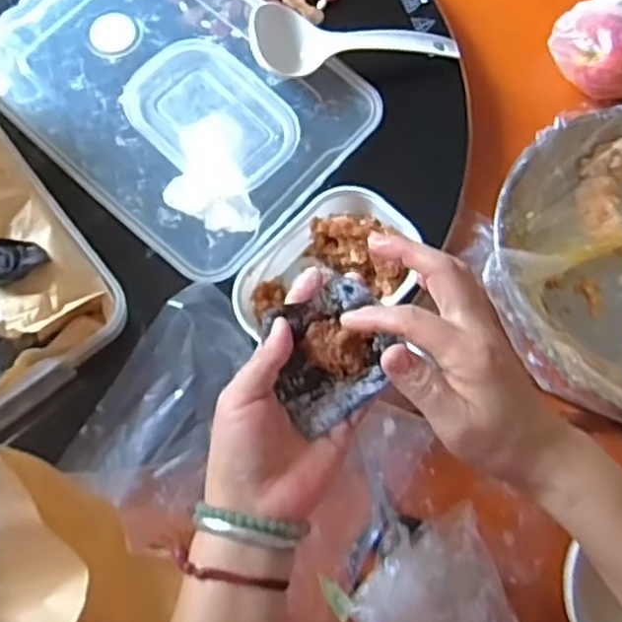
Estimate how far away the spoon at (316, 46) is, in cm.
65.3
